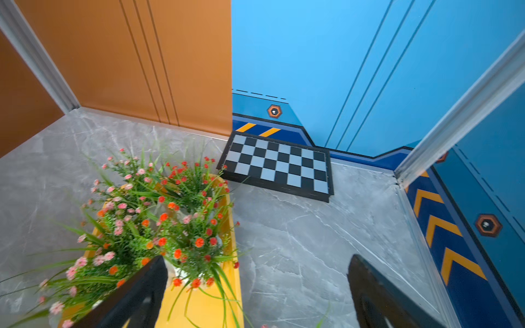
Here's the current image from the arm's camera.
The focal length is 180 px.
lateral delta fingertips to the checkered board at <272, 164> Estimate: 4.0 cm right.
gripper pushed 20 cm where it points... still short of the checkered board at <272, 164>? yes
